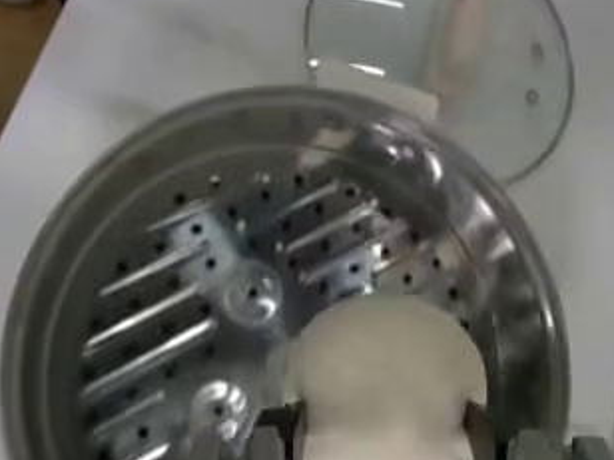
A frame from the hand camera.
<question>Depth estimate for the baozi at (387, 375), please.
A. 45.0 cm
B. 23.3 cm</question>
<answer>B</answer>
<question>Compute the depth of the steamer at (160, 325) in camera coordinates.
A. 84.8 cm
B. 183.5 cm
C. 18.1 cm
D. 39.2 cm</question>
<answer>D</answer>
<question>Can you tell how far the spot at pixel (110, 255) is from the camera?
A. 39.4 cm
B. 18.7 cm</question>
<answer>A</answer>
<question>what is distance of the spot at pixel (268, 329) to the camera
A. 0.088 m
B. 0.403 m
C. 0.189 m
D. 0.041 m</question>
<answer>B</answer>
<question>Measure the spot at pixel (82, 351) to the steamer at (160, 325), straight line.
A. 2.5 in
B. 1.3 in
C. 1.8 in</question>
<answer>C</answer>
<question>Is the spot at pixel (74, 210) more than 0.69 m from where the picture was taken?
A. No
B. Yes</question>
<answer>A</answer>
